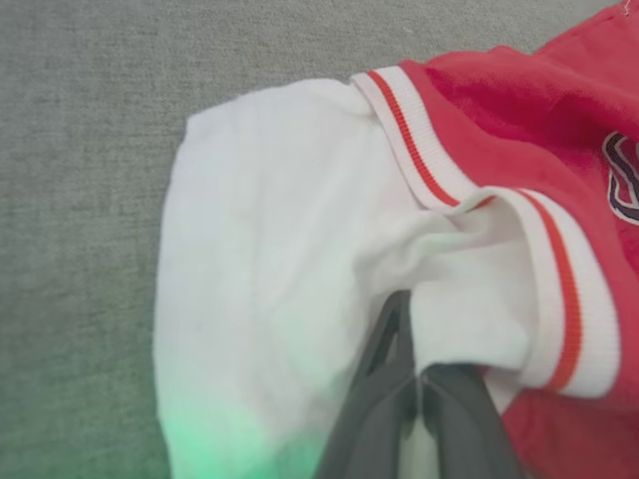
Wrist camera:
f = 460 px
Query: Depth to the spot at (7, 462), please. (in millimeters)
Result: 103 millimeters
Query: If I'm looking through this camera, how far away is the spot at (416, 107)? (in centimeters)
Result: 14 centimeters
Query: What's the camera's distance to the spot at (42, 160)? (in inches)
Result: 5 inches
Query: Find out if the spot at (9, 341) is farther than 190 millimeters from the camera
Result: nope
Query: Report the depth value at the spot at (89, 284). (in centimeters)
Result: 12 centimeters
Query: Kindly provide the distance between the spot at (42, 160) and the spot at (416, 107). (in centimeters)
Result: 10 centimeters
